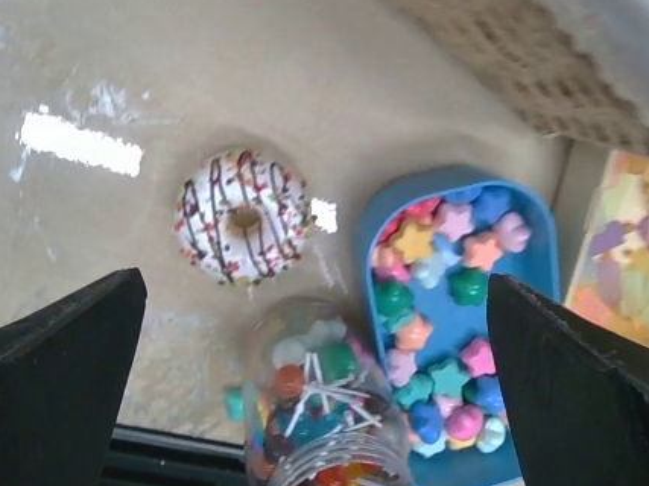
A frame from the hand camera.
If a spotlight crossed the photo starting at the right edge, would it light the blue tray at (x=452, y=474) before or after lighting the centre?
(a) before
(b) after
a
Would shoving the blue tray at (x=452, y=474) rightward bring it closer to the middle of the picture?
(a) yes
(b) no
b
